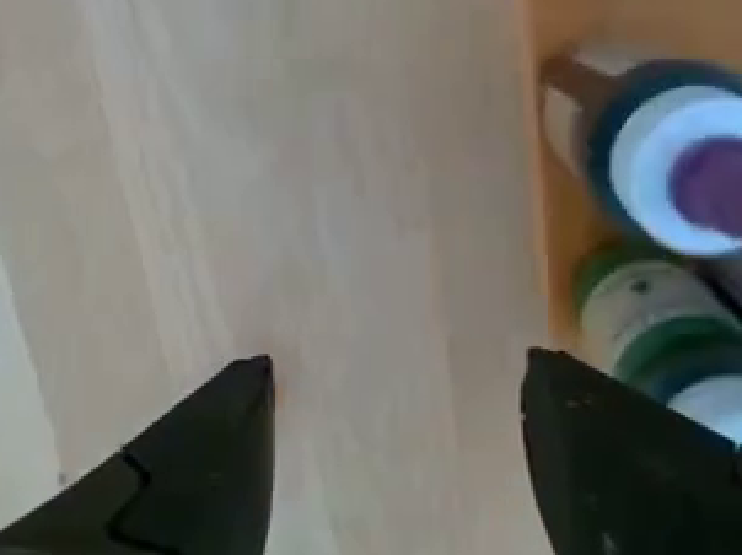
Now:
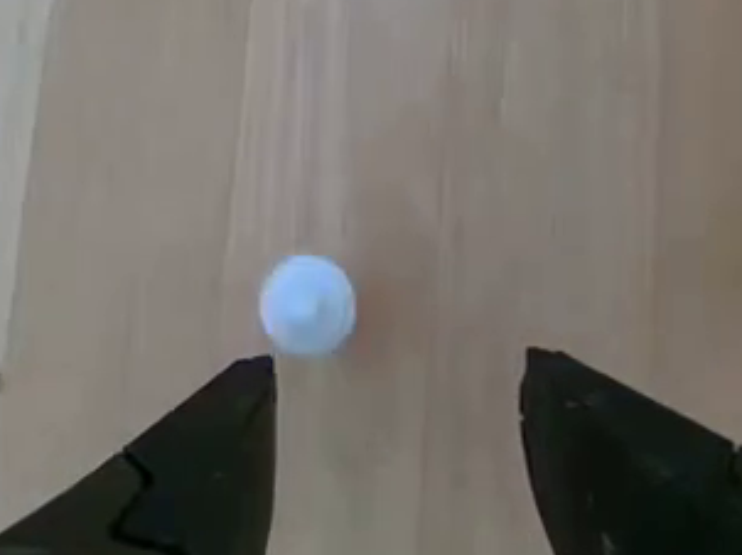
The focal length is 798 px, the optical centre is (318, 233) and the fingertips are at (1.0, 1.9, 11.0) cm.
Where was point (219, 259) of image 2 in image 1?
[167, 378]
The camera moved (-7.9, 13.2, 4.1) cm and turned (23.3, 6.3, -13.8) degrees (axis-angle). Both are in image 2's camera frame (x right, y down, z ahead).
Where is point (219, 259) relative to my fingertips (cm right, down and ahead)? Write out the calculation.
Match in image 1: (167, 378)
Lens distortion: small
Corrected for the turn = (167, 378) rotated by (-23.3, -6.3, 13.8) degrees = (-43, 707)
Parallax in y = 707 - 259 = 448 px
Pixels from centre = 707 - 233 = 474 px
Depth = (focal length * move down - pixels from centre * move ahead) / parallax = (798 * 13.2 - 474 * 4.1) / 448 = (10533.6 - 1943.4) / 448 = 8590.2 / 448 = 19.2 cm
Right of the camera = (x - centre x) * depth / focal length = (219 - 318) * 19.2 / 798 = -2.4 cm
Down from the camera = (y - centre y) * depth / focal length = (259 - 233) * 19.2 / 798 = 0.6 cm
From the fingertips = (right, down, depth) - fingertips = (-2.4, 0.6, 19.2) - (1.0, 1.9, 11.0) = (-3.4, -1.3, 8.2) cm
Between the fingers? no
